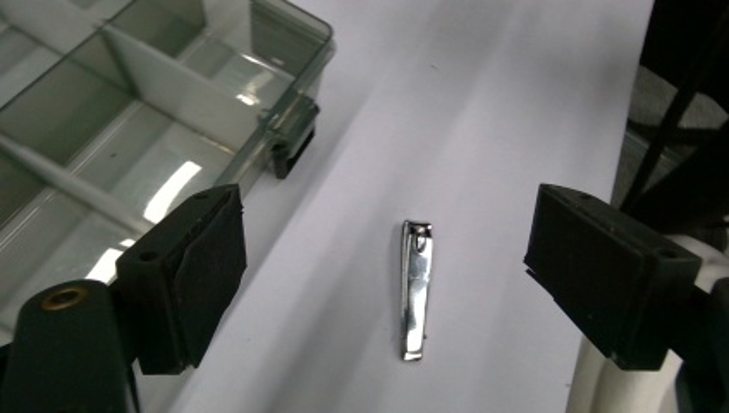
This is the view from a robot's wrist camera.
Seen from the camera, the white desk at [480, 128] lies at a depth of 20.3cm.
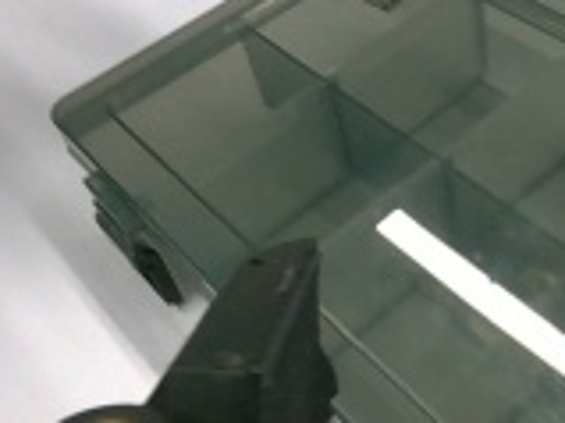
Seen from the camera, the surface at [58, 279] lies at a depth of 26.2cm.
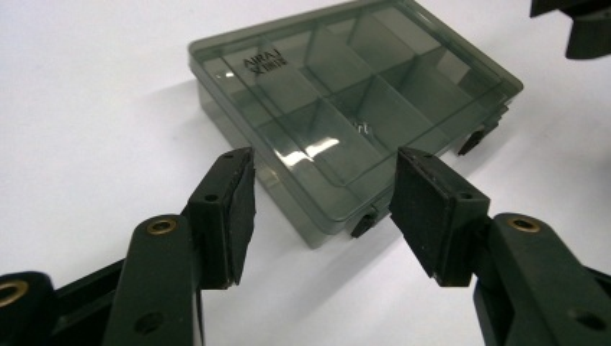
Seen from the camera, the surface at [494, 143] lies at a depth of 26.0cm.
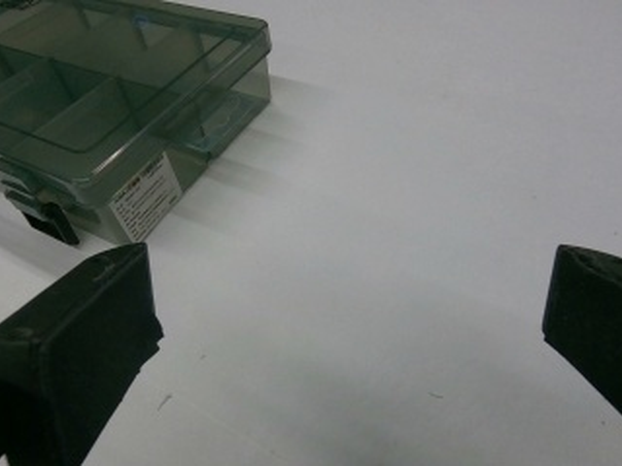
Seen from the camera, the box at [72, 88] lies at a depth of 22.8cm.
